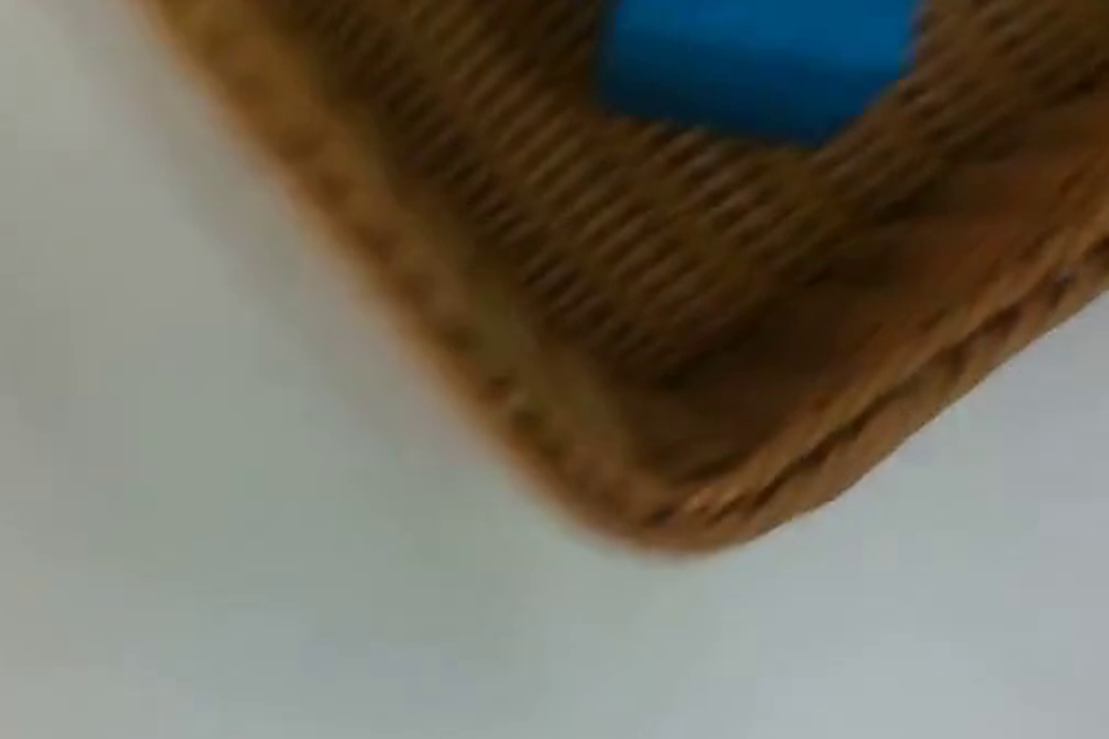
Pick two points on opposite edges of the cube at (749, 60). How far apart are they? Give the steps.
True size: about 5.6 cm
Edge pixels: (597, 60), (912, 60)
Apparent size = 912 - 597 = 315 px
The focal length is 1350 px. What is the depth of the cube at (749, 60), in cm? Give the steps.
Depth = focal length * true size / apparent size = 1350 * 5.6 / 315 = 24.0 cm
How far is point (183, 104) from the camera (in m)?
0.303
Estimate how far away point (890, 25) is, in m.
0.236
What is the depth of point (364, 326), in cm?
30.4
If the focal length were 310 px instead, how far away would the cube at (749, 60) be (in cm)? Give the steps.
Depth = focal length * true size / apparent size = 310 * 5.6 / 315 = 5.5 cm
